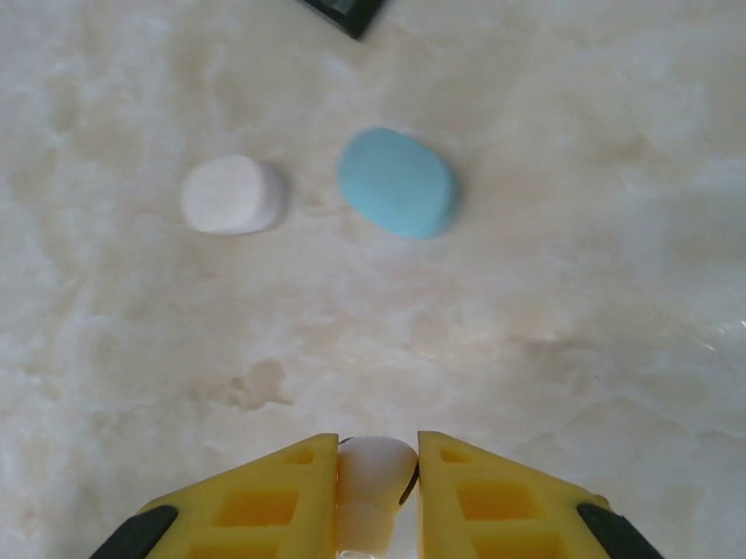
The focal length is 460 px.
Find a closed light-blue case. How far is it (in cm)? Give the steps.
Location: (396, 182)
Edges: (344, 152), (453, 215)
Size in the image = sqrt((453 - 344)**2 + (215 - 152)**2) = 126 px
Actual size ~ 6.0 cm
Distance from the camera = focal length * actual size / size in the image = 460 * 6.0 / 126 = 21.9 cm
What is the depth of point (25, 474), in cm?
35.9
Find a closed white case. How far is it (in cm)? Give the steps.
Location: (234, 193)
Edges: (231, 156), (234, 233)
Size in the image = sqrt((234 - 231)**2 + (233 - 156)**2) = 77 px
Actual size ~ 4.1 cm
Distance from the camera = focal length * actual size / size in the image = 460 * 4.1 / 77 = 24.5 cm
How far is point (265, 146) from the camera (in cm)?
26.9
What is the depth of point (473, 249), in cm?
21.4
